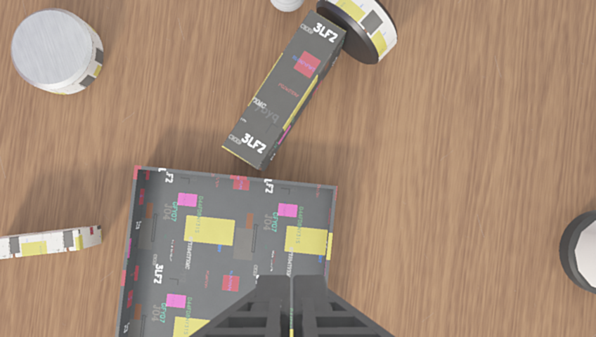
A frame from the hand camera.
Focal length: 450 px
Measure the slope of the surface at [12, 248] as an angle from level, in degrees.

0 degrees

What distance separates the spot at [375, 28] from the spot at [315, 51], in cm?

6 centimeters

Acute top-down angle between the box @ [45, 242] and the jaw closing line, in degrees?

7 degrees

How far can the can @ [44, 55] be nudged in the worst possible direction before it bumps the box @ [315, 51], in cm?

17 centimeters

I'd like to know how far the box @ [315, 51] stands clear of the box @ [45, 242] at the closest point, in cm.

16 centimeters

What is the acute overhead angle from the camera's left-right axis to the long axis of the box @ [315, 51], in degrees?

57 degrees

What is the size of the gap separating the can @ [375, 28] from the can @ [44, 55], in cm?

23 centimeters

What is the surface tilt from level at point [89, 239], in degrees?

90 degrees

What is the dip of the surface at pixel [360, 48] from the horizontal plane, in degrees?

90 degrees

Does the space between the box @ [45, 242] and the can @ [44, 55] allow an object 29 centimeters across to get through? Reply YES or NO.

NO

